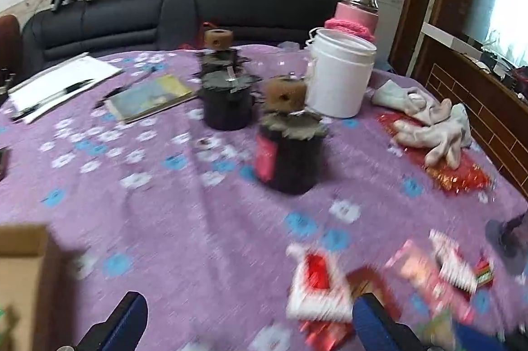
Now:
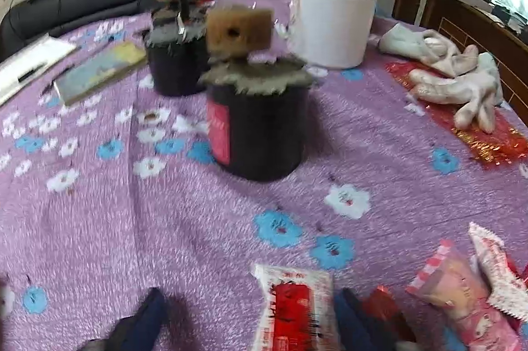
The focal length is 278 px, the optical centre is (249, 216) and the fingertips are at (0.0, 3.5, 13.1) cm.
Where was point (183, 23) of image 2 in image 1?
[234, 74]
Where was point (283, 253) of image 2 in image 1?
[305, 238]
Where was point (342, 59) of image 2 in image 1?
[343, 112]
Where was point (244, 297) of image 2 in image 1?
[283, 263]
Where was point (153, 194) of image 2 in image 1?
[216, 196]
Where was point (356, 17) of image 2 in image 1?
[357, 79]
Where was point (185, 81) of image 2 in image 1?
[229, 119]
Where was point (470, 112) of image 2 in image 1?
[438, 153]
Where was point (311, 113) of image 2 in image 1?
[323, 152]
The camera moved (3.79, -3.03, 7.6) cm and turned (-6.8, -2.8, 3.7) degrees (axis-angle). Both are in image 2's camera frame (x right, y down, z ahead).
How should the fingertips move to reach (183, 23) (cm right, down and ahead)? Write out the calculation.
Match in image 1: (234, 74)
Lens distortion: too large to triangulate
Estimated depth ≈ 18.0 cm
Right of the camera ≈ -5.4 cm
Down from the camera ≈ -15.7 cm
From the fingertips = (right, down, depth) - fingertips = (-5.4, -15.7, 18.0) - (0.0, 3.5, 13.1) = (-5.4, -19.2, 4.9) cm
Would the fingertips close on that exact spot? no
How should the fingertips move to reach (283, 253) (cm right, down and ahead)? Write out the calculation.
Match in image 1: (305, 238)
Lens distortion: small
With the camera's turn undone = (305, 238) rotated by (6.8, 2.8, -3.7) degrees = (319, 201)
Shift in y = 201 - 253 = -52 px
Pixels from centre = 201 - 216 = -15 px
Depth = (focal length * move down - pixels from centre * move ahead) / shift = (278 * (-3.03) - (-15) * 7.6) / (-52) = (-842.34 - (-114)) / (-52) = -728.34 / (-52) = 14.0 cm
Right of the camera = (x - centre x) * depth / focal length = (283 - 249) * 14.0 / 278 = 1.7 cm
Down from the camera = (y - centre y) * depth / focal length = (253 - 216) * 14.0 / 278 = 1.9 cm
From the fingertips = (right, down, depth) - fingertips = (1.7, 1.9, 14.0) - (0.0, 3.5, 13.1) = (1.7, -1.6, 0.9) cm
Would the fingertips close on that exact spot? maybe
